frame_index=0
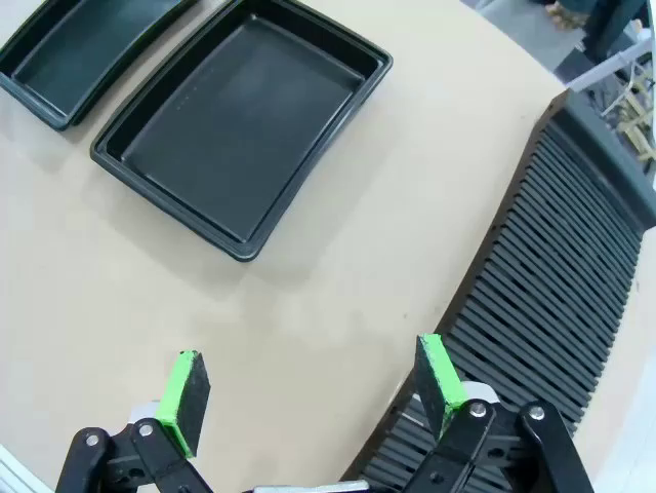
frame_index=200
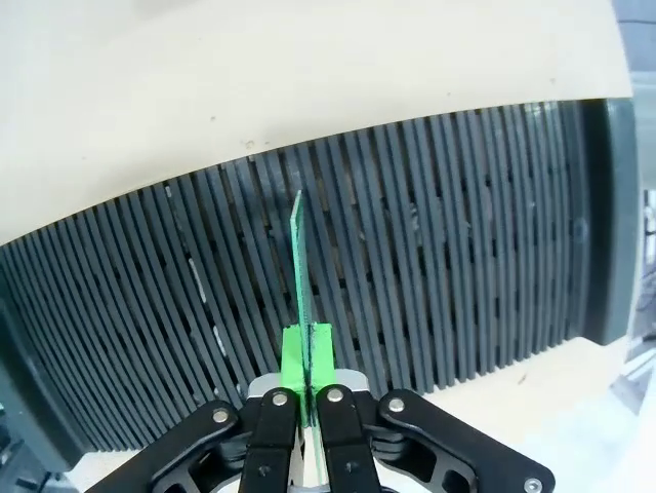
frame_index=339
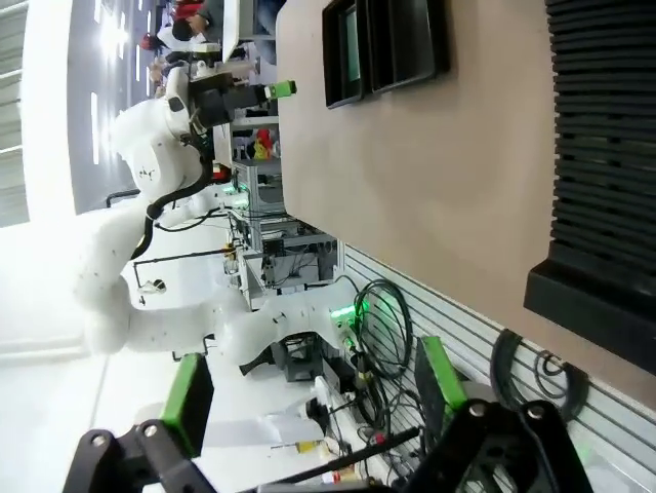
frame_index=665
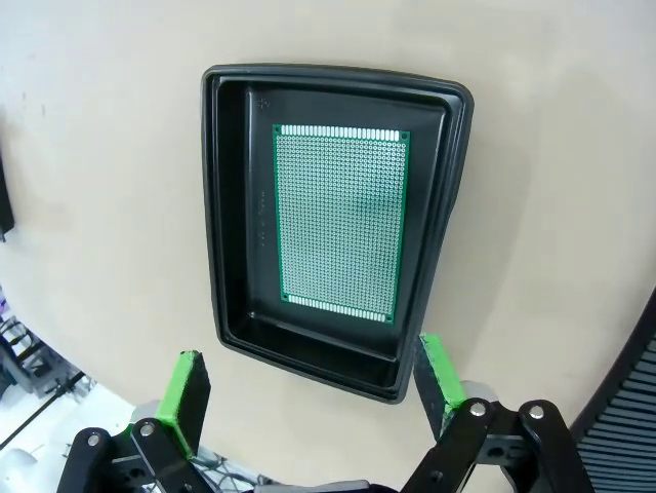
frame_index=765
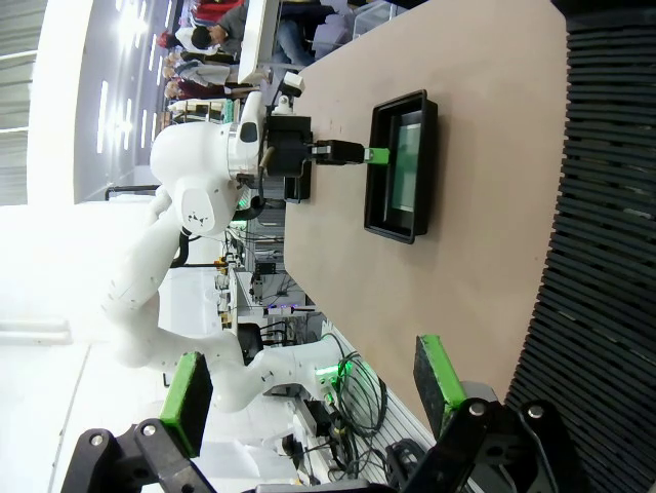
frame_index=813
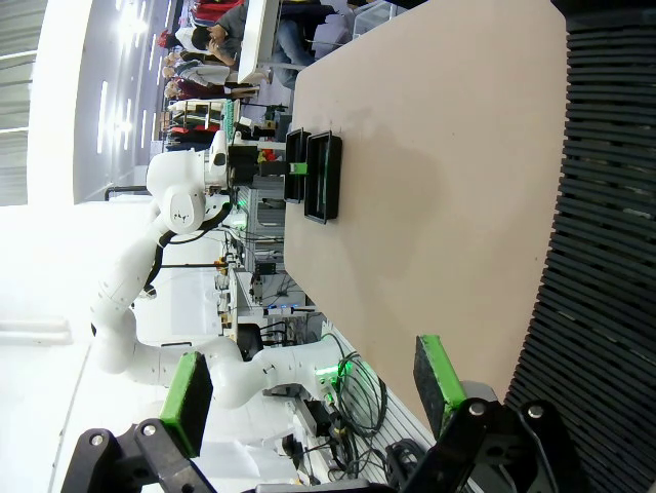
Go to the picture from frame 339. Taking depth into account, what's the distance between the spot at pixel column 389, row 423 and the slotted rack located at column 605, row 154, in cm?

89.9 centimeters

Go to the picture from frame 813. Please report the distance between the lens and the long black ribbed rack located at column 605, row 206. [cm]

22.8 centimeters

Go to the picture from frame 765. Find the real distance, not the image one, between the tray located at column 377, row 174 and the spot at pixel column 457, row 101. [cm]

17.8 centimeters

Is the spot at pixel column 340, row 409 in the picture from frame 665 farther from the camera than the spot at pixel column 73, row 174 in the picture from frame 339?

no

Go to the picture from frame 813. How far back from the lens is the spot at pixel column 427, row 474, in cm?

7.4 centimeters

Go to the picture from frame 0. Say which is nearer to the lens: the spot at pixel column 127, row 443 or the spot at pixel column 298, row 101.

the spot at pixel column 127, row 443

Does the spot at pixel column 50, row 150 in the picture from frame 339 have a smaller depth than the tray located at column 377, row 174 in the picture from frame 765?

no

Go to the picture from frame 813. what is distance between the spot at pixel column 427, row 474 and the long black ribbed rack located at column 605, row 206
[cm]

25.9 centimeters

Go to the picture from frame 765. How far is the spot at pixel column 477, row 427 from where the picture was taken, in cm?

8.6 centimeters

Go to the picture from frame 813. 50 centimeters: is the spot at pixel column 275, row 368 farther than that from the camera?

yes

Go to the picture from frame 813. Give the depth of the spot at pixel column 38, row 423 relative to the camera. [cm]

261.4 centimeters

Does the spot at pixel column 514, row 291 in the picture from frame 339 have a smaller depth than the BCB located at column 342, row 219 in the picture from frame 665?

no

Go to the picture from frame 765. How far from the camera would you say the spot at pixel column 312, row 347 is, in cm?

109.7 centimeters

